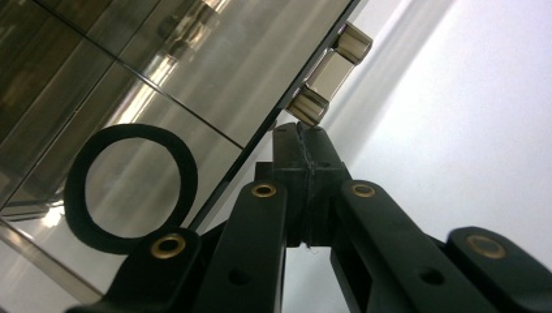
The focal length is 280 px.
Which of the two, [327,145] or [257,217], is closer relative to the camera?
[257,217]

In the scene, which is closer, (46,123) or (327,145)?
(327,145)

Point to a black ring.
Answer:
(130, 132)

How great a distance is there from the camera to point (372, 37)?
5.54 inches

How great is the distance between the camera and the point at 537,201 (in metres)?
0.13

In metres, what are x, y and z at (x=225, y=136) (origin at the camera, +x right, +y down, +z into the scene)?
(-0.025, -0.010, 0.139)

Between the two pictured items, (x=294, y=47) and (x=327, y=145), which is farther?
(x=294, y=47)

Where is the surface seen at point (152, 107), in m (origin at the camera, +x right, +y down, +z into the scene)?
(-0.062, -0.025, 0.143)

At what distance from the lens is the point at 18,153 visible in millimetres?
131

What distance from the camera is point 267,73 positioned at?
0.14 m

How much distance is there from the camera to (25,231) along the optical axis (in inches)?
5.43

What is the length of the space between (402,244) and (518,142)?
116mm

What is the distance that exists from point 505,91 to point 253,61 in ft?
0.40

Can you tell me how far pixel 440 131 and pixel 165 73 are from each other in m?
0.14

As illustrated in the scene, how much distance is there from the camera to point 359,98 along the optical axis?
0.451ft

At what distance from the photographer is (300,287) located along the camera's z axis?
12.8 cm

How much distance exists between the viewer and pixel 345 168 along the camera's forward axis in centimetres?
8.4
